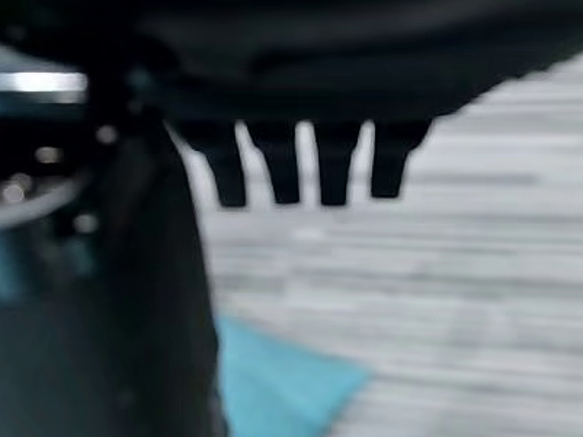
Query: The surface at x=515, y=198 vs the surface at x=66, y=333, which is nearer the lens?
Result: the surface at x=66, y=333
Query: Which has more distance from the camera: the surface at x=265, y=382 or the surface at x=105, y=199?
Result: the surface at x=265, y=382
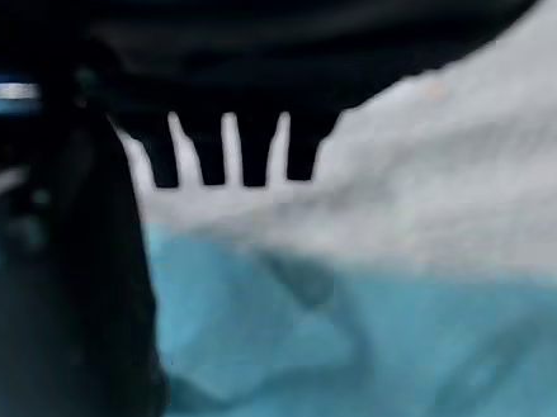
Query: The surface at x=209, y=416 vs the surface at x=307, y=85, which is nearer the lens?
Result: the surface at x=307, y=85
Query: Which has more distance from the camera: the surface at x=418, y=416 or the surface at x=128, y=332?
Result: the surface at x=418, y=416
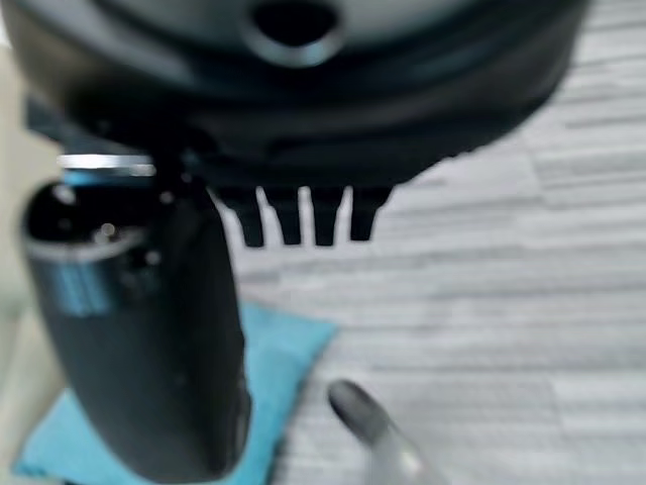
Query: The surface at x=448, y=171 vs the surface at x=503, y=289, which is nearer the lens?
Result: the surface at x=503, y=289
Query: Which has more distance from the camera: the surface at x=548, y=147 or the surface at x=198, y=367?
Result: the surface at x=548, y=147
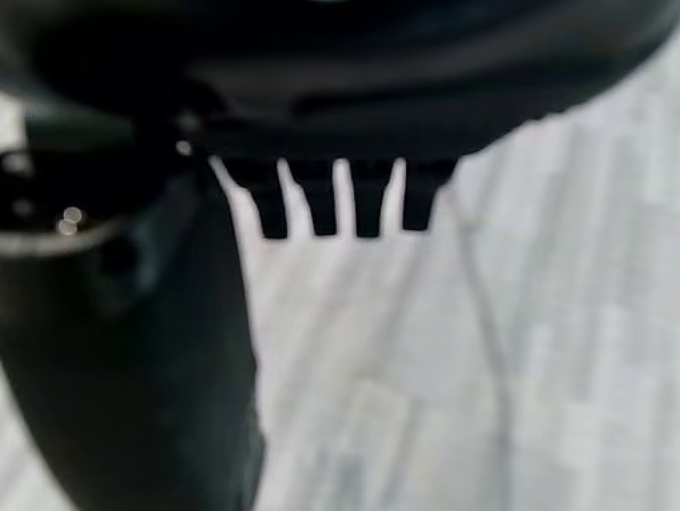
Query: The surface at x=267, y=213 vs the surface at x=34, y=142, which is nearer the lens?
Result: the surface at x=34, y=142
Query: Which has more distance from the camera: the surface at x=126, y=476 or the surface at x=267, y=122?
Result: the surface at x=126, y=476
